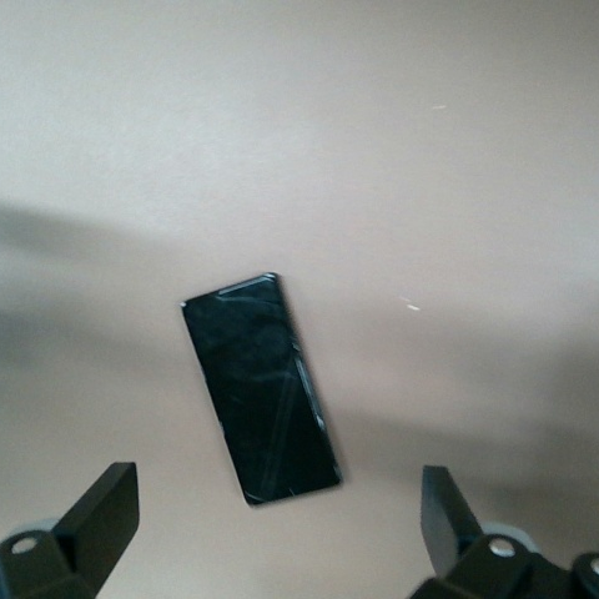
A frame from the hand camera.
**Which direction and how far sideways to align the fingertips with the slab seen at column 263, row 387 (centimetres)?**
2.5 to the left

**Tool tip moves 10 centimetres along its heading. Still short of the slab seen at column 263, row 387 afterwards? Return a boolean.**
true

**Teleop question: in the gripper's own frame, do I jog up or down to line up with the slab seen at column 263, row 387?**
down

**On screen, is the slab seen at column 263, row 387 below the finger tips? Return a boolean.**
false

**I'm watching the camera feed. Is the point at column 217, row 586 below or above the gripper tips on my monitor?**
below

